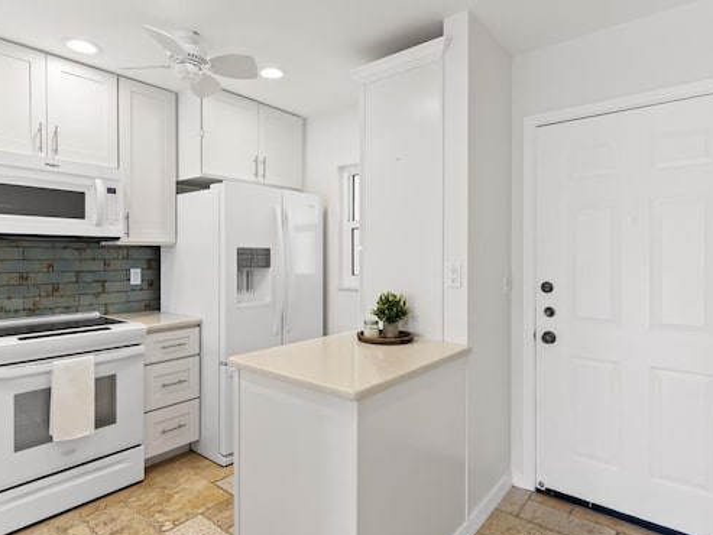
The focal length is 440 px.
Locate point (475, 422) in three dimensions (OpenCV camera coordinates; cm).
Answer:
(58, 77, 222)

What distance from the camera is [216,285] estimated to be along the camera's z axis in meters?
2.90

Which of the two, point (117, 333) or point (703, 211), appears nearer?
point (703, 211)

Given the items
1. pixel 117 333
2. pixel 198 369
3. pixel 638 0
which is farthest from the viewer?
pixel 198 369

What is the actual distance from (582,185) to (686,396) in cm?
113

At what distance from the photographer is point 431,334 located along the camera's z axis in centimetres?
226

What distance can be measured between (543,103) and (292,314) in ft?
7.04

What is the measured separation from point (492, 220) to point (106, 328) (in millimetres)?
2279

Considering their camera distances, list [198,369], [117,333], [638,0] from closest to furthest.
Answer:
1. [638,0]
2. [117,333]
3. [198,369]

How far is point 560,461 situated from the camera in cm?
251

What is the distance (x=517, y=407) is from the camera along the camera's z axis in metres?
2.63

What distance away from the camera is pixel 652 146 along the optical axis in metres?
2.21

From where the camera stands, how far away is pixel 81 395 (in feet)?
7.53

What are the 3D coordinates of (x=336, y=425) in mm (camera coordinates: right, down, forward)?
(-73, 545, 1524)

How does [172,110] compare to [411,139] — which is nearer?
[411,139]

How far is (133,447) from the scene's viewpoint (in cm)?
259

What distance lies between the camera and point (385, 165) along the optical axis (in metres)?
2.41

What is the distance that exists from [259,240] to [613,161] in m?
2.17

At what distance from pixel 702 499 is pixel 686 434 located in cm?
29

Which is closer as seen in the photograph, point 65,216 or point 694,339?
point 694,339

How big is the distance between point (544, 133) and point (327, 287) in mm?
1996

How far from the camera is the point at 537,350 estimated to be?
2.56 meters

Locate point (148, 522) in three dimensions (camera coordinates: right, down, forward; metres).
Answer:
(-1.07, 1.31, 2.23)
